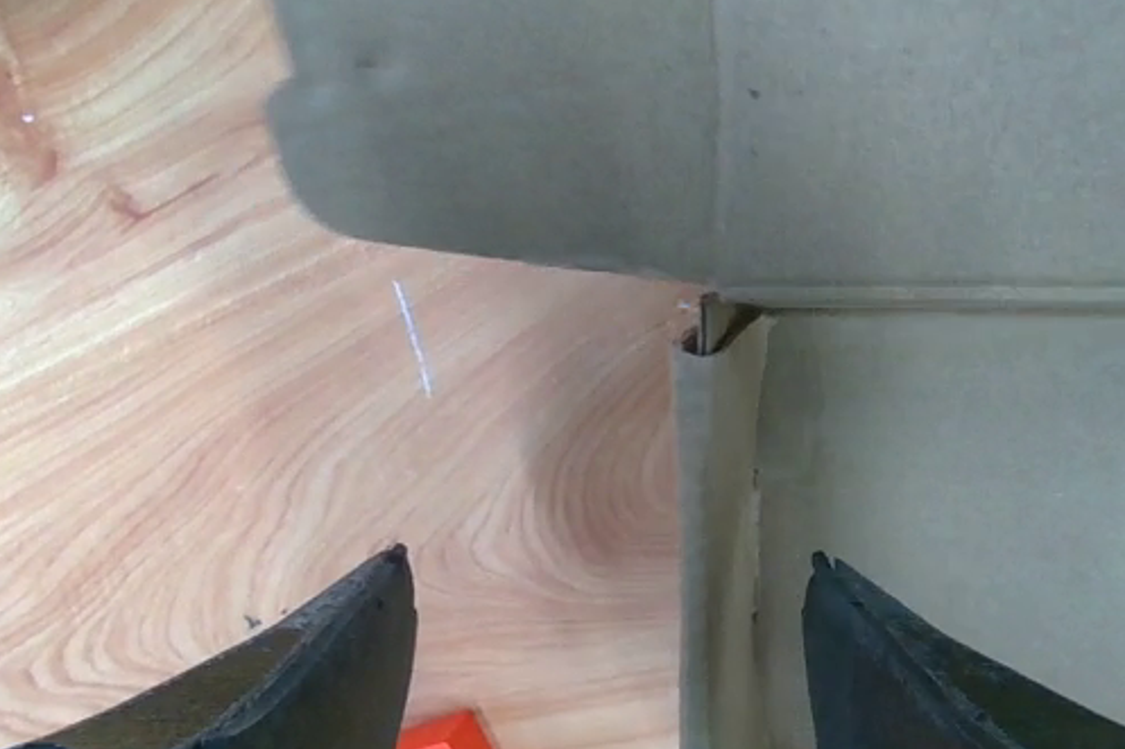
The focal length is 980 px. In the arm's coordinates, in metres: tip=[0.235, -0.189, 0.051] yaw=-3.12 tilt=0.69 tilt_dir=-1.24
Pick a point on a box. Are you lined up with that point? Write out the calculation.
Box: at (1089, 179)
Spot straight below the gripper: (659, 505)
Offset right in the image ≈ 0.056 m
Offset up in the image ≈ 0.058 m
Image right, in the arm's axes = (cos(yaw), sin(yaw)) = (cos(-3.12), sin(-3.12)) = (-1.000, -0.022)
Image up, in the arm's axes = (-sin(yaw), cos(yaw)) = (0.022, -1.000)
Move = offset right × image right + offset up × image up = 0.056 × (-1.000, -0.022) + 0.058 × (0.022, -1.000) = (-0.055, -0.059) m
Target = tip + move = (0.235, -0.189) + (-0.055, -0.059) = (0.180, -0.248) m
Length of the move = √((-0.055)² + (-0.059)²) = 0.081 m
Lined up (within 0.02 m)? 0.081 ≥ 0.02, so no
